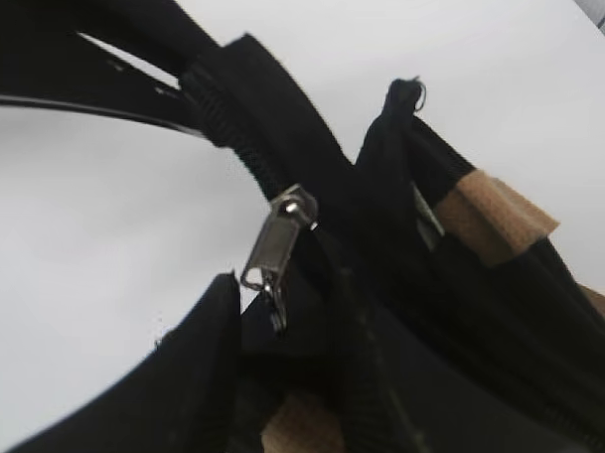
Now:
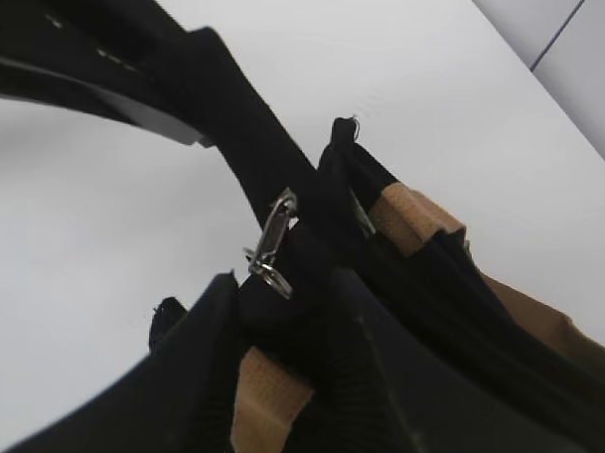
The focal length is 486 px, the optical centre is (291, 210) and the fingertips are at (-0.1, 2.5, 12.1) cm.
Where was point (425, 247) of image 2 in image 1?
[520, 261]
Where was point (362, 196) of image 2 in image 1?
[425, 186]
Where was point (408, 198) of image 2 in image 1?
[495, 193]
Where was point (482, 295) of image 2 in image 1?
[589, 317]
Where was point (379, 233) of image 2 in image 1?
[450, 236]
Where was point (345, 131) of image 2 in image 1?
[404, 99]
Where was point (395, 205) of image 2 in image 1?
[477, 202]
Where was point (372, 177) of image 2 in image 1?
[442, 164]
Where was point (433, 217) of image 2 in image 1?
[529, 219]
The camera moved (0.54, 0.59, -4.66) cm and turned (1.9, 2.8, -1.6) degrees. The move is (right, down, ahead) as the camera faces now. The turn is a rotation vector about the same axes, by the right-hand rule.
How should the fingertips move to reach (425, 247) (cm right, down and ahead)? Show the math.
Same point in image 1: (520, 261)
Lens distortion: small
With the camera's turn undone = (520, 261) rotated by (-1.9, -2.8, 1.6) degrees = (491, 282)
Disparity in x = 491 − 425 = 66 px
Pixels from centre = 491 − 291 = 200 px
Depth = (focal length × move right − pixels from centre × move ahead) / disparity = (486 × 0.54 − 200 × (-4.66)) / 66 = (262.44 − (-932)) / 66 = 1194.44 / 66 = 18.1 cm
Right of the camera = (x − centre x) × depth / focal length = (425 − 291) × 18.1 / 486 = 5.0 cm
Down from the camera = (y − centre y) × depth / focal length = (247 − 210) × 18.1 / 486 = 1.4 cm
From the fingertips = (right, down, depth) − fingertips = (5.0, 1.4, 18.1) − (-0.1, 2.5, 12.1) = (5.1, -1.1, 6.0) cm
Between the fingers? no
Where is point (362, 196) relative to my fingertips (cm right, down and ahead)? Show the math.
Same point in image 1: (425, 186)
Lens distortion: small
With the camera's turn undone = (425, 186) rotated by (-1.9, -2.8, 1.6) degrees = (400, 206)
Disparity in x = 400 − 362 = 38 px
Pixels from centre = 400 − 291 = 109 px
Depth = (focal length × move right − pixels from centre × move ahead) / disparity = (486 × 0.54 − 109 × (-4.66)) / 38 = (262.44 − (-507.94)) / 38 = 770.38 / 38 = 20.3 cm
Right of the camera = (x − centre x) × depth / focal length = (362 − 291) × 20.3 / 486 = 3.0 cm
Down from the camera = (y − centre y) × depth / focal length = (196 − 210) × 20.3 / 486 = -0.6 cm
From the fingertips = (right, down, depth) − fingertips = (3.0, -0.6, 20.3) − (-0.1, 2.5, 12.1) = (3.1, -3.1, 8.2) cm
Between the fingers? no
